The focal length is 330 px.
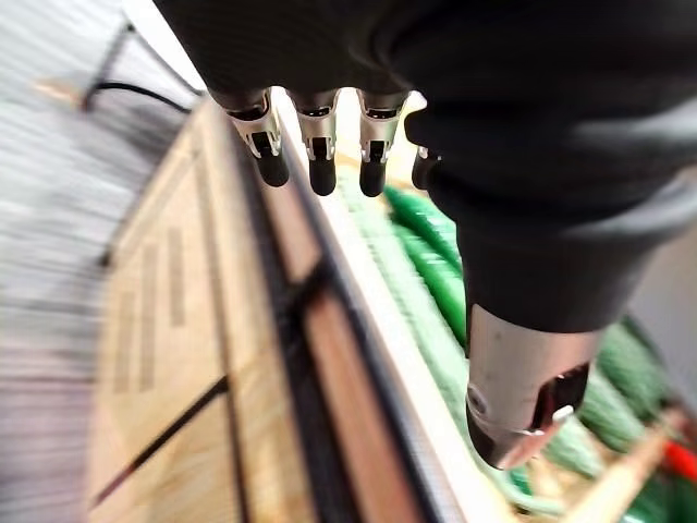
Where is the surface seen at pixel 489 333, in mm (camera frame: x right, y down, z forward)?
(29, 14, 73)

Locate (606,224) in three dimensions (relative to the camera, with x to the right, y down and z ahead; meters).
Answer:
(0.039, -0.007, 0.051)

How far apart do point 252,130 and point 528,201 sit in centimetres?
12.0

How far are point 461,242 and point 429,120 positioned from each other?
0.97 inches

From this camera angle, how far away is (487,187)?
0.189ft

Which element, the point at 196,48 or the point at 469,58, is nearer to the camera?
the point at 469,58

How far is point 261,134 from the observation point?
0.144 metres

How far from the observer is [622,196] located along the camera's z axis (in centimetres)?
5.0

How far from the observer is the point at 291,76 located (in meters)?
0.080

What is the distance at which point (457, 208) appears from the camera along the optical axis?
63 millimetres

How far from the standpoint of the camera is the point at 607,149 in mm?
45

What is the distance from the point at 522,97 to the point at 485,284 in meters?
0.035

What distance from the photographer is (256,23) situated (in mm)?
67

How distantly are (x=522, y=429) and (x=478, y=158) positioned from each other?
0.069m

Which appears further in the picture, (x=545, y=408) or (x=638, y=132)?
(x=545, y=408)

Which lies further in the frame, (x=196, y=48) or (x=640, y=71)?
(x=196, y=48)

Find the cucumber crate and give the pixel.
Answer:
(328, 360)

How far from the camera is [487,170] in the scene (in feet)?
0.179
